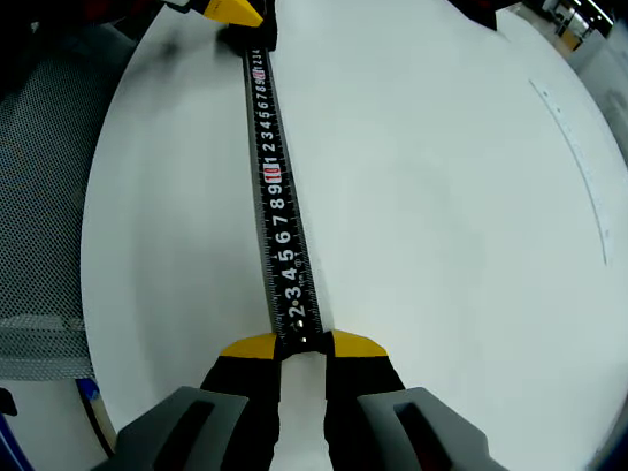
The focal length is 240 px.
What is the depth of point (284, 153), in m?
0.15
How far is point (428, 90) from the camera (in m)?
0.18
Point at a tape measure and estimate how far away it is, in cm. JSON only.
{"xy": [286, 268], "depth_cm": 11.8}
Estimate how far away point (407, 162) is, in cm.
15.6
